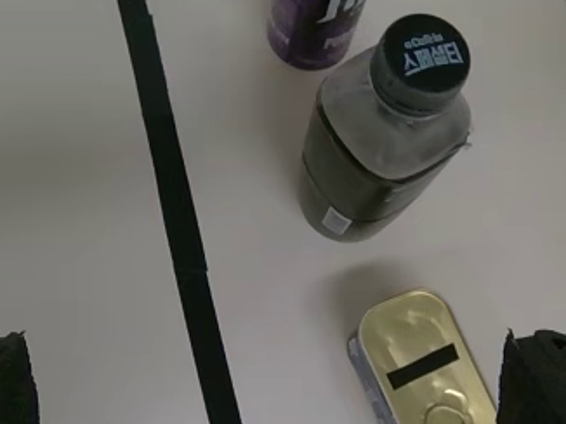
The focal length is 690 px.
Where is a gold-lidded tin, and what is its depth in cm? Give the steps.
Pixel: (429, 383)
Edge pixels: (374, 409), (473, 361)
Span in pixels = sqrt((473 - 374)^2 + (409 - 361)^2) = 110 px
True span: about 6.2 cm
Depth = focal length * true span / span in pixels = 690 * 6.2 / 110 = 38.9 cm
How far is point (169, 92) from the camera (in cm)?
43.8
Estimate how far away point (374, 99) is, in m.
0.31
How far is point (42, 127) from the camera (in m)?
0.42
